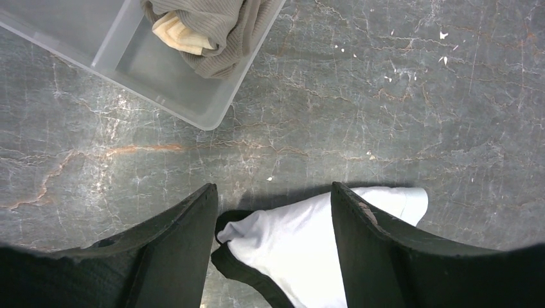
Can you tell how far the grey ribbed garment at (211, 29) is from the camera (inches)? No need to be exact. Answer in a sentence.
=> From the lens, the grey ribbed garment at (211, 29) is about 6in away.
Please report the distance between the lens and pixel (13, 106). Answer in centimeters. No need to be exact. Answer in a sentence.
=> In this image, the depth of pixel (13, 106) is roughly 18cm.
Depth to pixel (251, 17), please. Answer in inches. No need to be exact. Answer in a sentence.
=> The distance between the lens and pixel (251, 17) is 7in.
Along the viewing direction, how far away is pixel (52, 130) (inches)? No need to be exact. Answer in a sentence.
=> Measured from the camera, pixel (52, 130) is 7in away.
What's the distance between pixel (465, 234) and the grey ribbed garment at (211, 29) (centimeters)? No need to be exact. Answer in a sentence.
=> Measured in 3D, the distance from pixel (465, 234) to the grey ribbed garment at (211, 29) is 40cm.
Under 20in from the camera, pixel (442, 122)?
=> yes
